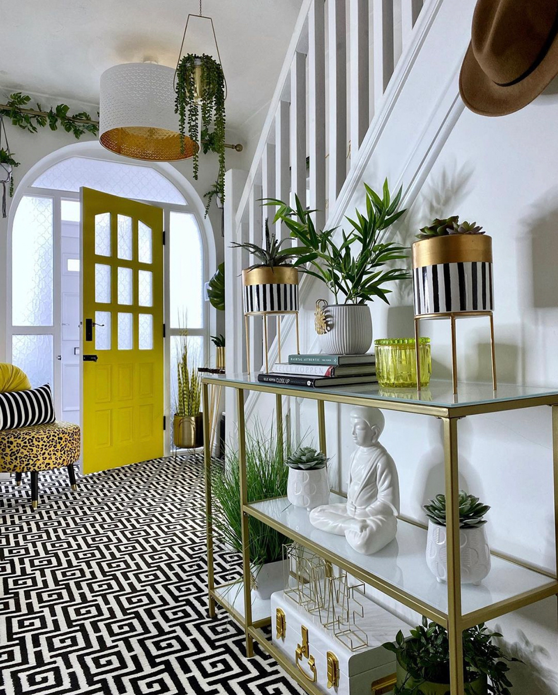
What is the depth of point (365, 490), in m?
1.438
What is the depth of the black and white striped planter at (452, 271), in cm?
115.9
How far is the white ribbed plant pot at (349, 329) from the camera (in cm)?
156.4
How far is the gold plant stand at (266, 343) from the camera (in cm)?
205.0
